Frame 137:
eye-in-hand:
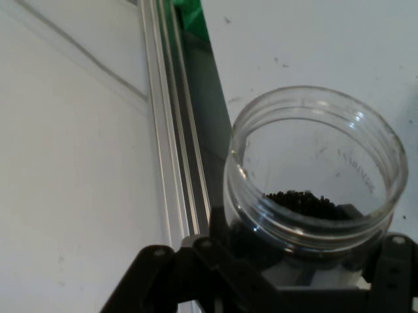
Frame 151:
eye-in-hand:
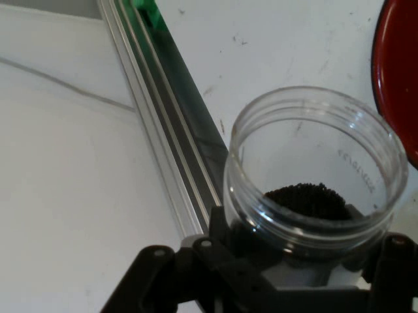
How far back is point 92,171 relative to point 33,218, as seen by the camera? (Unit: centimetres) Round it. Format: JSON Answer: {"result_cm": 8}
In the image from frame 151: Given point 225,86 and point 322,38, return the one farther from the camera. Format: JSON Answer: {"result": "point 225,86"}
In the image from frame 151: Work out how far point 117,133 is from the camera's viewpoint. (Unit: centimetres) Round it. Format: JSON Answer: {"result_cm": 68}
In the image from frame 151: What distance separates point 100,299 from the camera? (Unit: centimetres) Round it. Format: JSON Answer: {"result_cm": 49}
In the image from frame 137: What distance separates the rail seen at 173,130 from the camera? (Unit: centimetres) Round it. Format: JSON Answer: {"result_cm": 61}
